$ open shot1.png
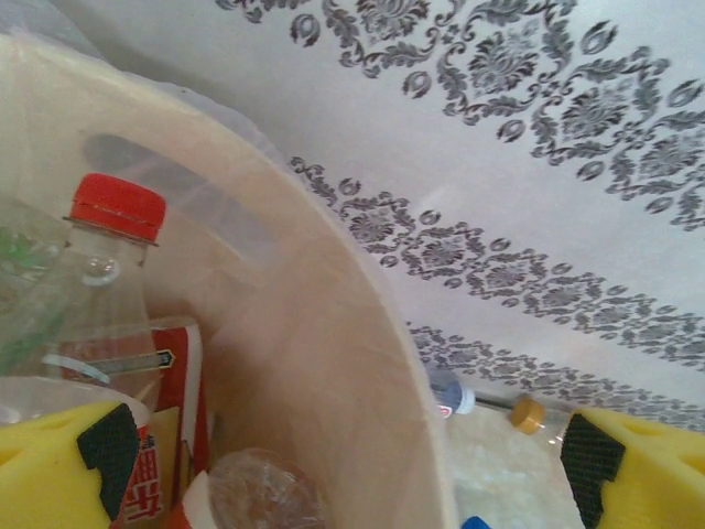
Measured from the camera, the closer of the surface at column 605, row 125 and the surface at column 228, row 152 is the surface at column 228, row 152.
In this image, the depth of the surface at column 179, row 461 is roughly 19.7 cm.
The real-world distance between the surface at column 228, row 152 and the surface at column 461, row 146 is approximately 14.0 cm.
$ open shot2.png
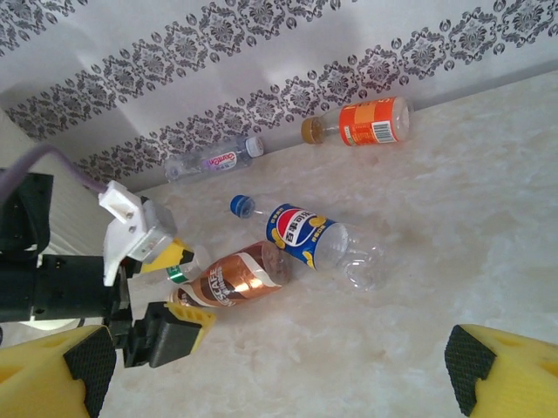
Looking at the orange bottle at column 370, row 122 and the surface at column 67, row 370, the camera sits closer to the surface at column 67, row 370.
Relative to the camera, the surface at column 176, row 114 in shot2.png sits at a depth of 56.9 cm.
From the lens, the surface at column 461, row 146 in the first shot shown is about 24.4 cm away.
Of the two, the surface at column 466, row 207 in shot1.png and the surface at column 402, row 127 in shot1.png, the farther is the surface at column 466, row 207 in shot1.png.
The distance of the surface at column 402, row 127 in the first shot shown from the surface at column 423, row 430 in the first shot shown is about 16.5 cm.
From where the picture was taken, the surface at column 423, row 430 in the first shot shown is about 12.9 cm away.
